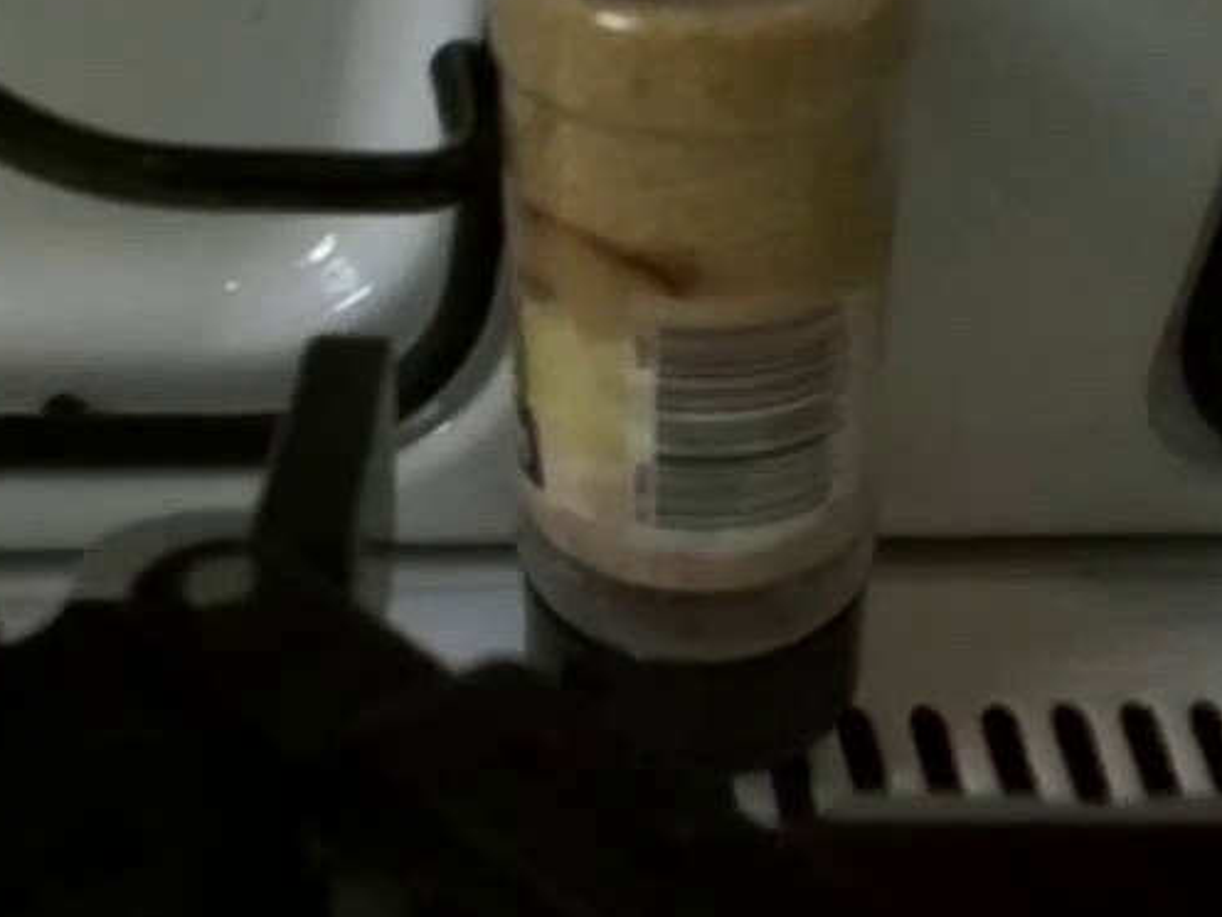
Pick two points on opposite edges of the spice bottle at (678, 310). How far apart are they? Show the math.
Physical size ≈ 4.0 cm
Edges: (508, 297), (884, 327)
Size in pixels = √((884 − 508)² + (327 − 297)²) = 377 px
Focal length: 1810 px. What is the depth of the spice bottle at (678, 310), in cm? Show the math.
Depth = focal length × physical size ÷ size in pixels = 1810 × 4.0 ÷ 377 = 19.2 cm
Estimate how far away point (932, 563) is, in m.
0.272
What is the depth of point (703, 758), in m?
0.219
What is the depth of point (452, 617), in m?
0.246
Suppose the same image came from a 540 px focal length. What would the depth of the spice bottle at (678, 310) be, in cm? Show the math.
Depth = focal length × physical size ÷ size in pixels = 540 × 4.0 ÷ 377 = 5.7 cm
